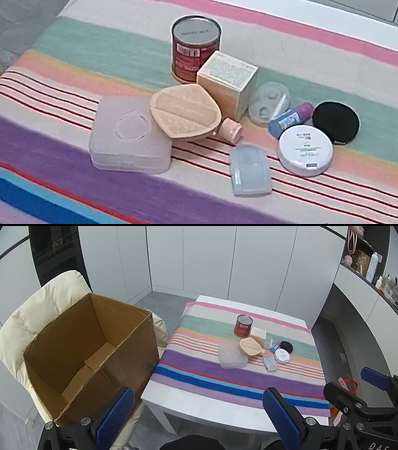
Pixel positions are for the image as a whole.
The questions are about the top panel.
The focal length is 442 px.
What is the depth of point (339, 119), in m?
0.463
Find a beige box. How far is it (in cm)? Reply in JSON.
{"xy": [226, 82], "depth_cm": 44.3}
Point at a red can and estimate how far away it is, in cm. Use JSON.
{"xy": [196, 49], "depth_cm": 47.4}
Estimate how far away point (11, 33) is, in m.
1.346
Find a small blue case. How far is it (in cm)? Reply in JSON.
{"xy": [247, 170], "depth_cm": 41.7}
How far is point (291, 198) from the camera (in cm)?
41.1
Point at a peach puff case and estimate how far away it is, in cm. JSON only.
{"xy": [182, 111], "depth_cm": 42.7}
